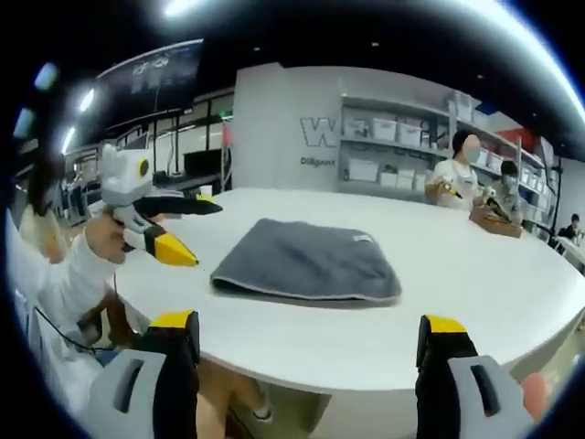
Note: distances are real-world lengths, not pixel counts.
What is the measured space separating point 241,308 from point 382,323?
22.4 centimetres

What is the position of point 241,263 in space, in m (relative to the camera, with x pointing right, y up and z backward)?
(-0.123, -0.073, -0.379)

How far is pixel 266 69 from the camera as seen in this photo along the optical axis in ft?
7.435

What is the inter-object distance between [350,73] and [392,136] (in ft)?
4.550

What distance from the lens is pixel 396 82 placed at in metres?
2.099

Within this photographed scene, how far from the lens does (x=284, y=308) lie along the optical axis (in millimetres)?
292

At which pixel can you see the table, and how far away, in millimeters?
[457, 273], 363 millimeters

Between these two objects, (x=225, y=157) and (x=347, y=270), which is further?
(x=225, y=157)

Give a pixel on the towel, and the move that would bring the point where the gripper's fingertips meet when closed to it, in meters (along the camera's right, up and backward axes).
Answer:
[306,260], offset (-0.002, -0.010, -0.265)

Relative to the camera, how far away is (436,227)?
695mm

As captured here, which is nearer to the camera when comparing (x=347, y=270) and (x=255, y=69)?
(x=347, y=270)

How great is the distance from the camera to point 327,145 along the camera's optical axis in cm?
268.8

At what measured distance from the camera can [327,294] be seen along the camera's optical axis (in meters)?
0.311

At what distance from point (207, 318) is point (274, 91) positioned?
3.128 metres

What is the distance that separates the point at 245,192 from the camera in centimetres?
122.5

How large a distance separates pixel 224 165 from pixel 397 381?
10.186ft

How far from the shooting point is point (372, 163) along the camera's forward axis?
90.74 inches

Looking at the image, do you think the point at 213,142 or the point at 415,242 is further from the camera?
the point at 213,142

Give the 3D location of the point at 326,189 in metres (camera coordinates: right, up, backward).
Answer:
(0.381, 0.594, -2.918)
